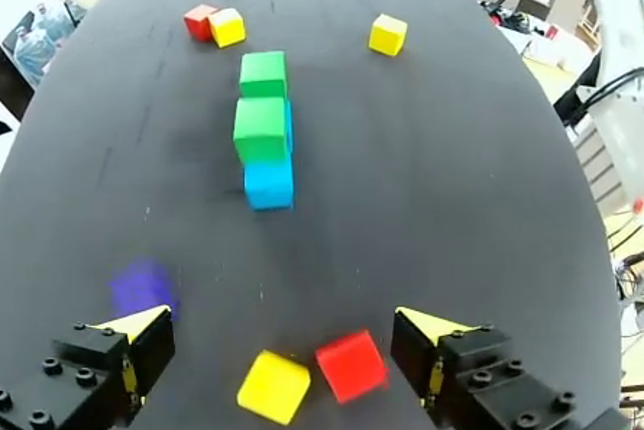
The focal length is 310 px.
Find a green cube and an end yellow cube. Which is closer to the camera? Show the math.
Green cube: pixel (259, 135), depth ≈ 17.1 cm
End yellow cube: pixel (227, 23), depth ≈ 28.0 cm
Depths: 17.1 < 28.0
Answer: green cube
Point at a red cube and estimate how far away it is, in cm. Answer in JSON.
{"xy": [352, 367], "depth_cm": 14.4}
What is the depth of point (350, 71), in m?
0.274
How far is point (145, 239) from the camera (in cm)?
21.1
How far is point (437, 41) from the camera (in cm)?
29.7
